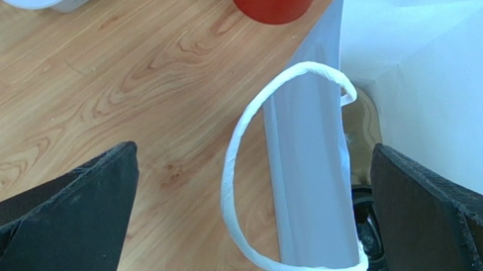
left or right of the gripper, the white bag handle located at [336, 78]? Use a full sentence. Measured against the claw, the white bag handle located at [336, 78] lies right.
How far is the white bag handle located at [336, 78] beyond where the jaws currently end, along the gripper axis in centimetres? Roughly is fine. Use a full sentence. The along-axis distance from the fingertips to the white bag handle located at [336, 78] works out to 6 cm.
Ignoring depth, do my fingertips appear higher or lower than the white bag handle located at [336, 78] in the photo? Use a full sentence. The fingertips are lower in the photo.
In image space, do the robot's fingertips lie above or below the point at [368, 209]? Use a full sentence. The robot's fingertips appear above the point at [368, 209] in the shot.
